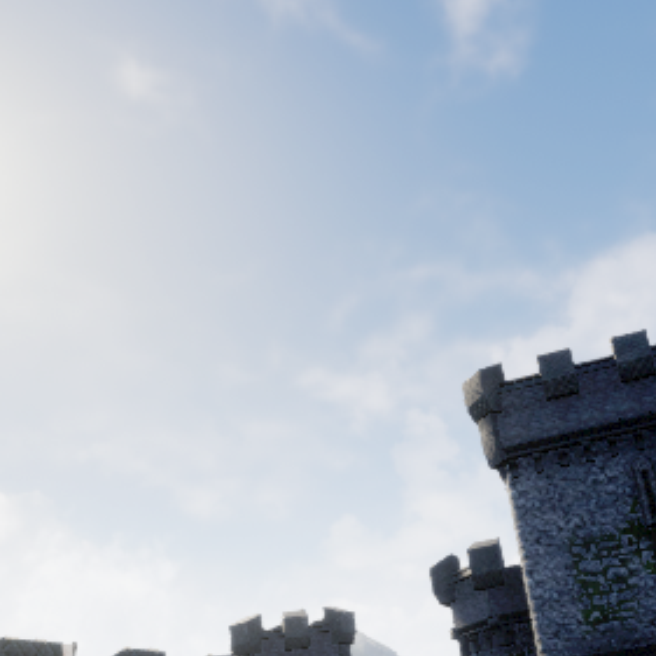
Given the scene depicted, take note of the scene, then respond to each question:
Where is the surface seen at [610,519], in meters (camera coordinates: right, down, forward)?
(10.77, 7.24, 26.32)

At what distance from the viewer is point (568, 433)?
28.1 meters

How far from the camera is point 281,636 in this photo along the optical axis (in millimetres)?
41158

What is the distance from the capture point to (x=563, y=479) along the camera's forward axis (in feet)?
91.0

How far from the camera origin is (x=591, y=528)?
2643 centimetres

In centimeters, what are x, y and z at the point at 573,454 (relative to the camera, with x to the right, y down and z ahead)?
(974, 498, 2804)

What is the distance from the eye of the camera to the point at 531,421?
28.9 metres

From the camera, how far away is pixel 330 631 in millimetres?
41629

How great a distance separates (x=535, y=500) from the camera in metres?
27.8

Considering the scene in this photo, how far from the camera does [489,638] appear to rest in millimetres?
30916

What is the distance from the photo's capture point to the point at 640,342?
2810cm
